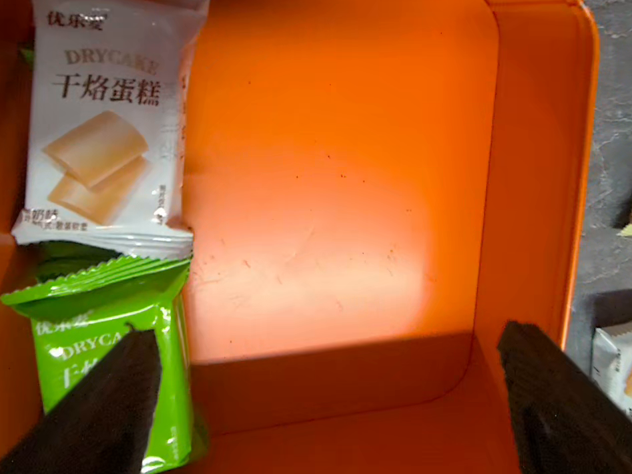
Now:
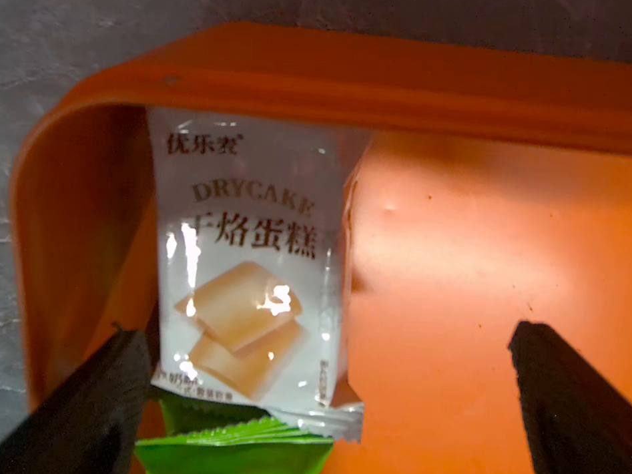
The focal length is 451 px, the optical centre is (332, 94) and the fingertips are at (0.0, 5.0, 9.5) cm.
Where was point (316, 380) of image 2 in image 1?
[156, 203]
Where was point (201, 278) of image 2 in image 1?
[67, 126]
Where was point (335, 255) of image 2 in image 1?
[173, 102]
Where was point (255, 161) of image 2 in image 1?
[116, 35]
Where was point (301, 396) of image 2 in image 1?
[145, 221]
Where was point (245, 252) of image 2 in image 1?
[104, 104]
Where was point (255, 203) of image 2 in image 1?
[114, 67]
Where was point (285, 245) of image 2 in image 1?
[136, 98]
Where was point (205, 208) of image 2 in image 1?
[74, 70]
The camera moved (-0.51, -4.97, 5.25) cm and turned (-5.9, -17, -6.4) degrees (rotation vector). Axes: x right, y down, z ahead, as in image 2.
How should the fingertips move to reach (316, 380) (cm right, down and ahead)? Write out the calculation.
Same point in image 1: (156, 203)
Lens distortion: small
Corrected for the turn = (156, 203) rotated by (5.9, 17, 6.4) degrees = (292, 138)
Disparity in y = 138 − 380 = -242 px
Pixels from centre = 138 − 94 = 44 px
Depth = (focal length × move down − pixels from centre × move ahead) ÷ disparity = (451 × (-4.97) − 44 × 5.25) ÷ (-242) = (-2241.47 − 231) ÷ (-242) = -2472.47 ÷ (-242) = 10.2 cm
Right of the camera ≈ -0.4 cm
Down from the camera ≈ 6.1 cm
From the fingertips = (right, down, depth) − fingertips = (-0.4, 6.1, 10.2) − (0.0, 5.0, 9.5) = (-0.4, 1.1, 0.7) cm
If I closed now, would that point be between the fingertips? maybe
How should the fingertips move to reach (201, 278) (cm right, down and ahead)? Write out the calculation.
Same point in image 1: (67, 126)
Lens distortion: small
Corrected for the turn = (67, 126) rotated by (5.9, 17, 6.4) degrees = (225, 59)
Disparity in y = 59 − 278 = -219 px
Pixels from centre = 59 − 94 = -35 px
Depth = (focal length × move down − pixels from centre × move ahead) ÷ disparity = (451 × (-4.97) − (-35) × 5.25) ÷ (-219) = (-2241.47 − (-183.75)) ÷ (-219) = -2057.72 ÷ (-219) = 9.4 cm
Right of the camera ≈ -2.7 cm
Down from the camera ≈ 3.6 cm
From the fingertips = (right, down, depth) − fingertips = (-2.7, 3.6, 9.4) − (0.0, 5.0, 9.5) = (-2.7, -1.4, -0.1) cm
If I closed now, would that point be between the fingertips? maybe
